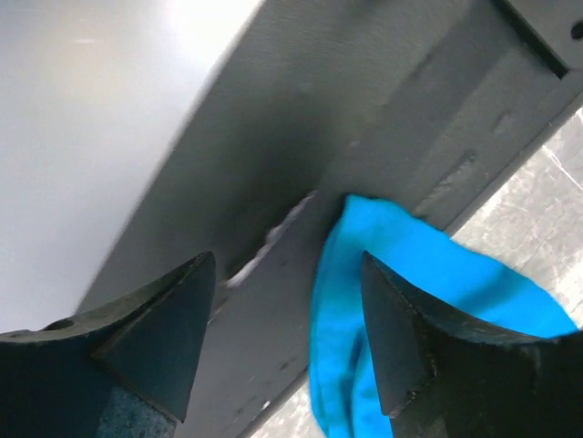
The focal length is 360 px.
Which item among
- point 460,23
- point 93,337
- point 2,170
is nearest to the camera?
point 93,337

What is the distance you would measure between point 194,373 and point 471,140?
13.8 centimetres

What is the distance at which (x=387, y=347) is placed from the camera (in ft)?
0.339

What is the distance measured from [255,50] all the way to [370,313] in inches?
4.11

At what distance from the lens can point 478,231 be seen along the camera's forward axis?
0.163 m

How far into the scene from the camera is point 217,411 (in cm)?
20.7

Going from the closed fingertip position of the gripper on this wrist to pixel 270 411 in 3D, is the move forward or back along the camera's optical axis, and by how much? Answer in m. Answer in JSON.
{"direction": "forward", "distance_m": 0.059}

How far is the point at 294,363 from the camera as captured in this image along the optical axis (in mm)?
193

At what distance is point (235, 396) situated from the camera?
20.2cm

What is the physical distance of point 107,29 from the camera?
0.128m

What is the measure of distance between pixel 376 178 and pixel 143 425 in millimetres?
117

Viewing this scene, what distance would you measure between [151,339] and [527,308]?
0.173m

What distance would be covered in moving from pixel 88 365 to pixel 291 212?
4.12 inches

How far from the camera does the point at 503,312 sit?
0.175m

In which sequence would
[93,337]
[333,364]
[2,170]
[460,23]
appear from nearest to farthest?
[93,337], [460,23], [2,170], [333,364]

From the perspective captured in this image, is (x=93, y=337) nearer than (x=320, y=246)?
Yes

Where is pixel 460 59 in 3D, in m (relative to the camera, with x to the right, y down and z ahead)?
(0.061, -0.059, 0.134)

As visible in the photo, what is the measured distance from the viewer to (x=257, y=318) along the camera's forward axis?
18.0 cm

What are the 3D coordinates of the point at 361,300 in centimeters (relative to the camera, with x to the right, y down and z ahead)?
(3.0, 4.0, 17.2)

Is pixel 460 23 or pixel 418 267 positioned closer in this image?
pixel 460 23

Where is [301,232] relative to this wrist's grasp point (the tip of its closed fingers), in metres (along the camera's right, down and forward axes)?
(0.006, -0.012, 0.012)

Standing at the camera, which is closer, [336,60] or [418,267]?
[336,60]

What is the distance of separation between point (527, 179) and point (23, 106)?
8.26 inches

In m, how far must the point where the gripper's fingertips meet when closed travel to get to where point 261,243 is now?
0.019

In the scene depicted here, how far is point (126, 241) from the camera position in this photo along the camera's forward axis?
0.162m

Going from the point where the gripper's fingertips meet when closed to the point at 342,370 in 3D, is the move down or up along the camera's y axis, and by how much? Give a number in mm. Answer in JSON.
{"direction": "down", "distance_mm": 62}

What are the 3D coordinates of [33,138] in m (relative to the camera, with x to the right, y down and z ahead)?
(-0.108, -0.032, 0.144)
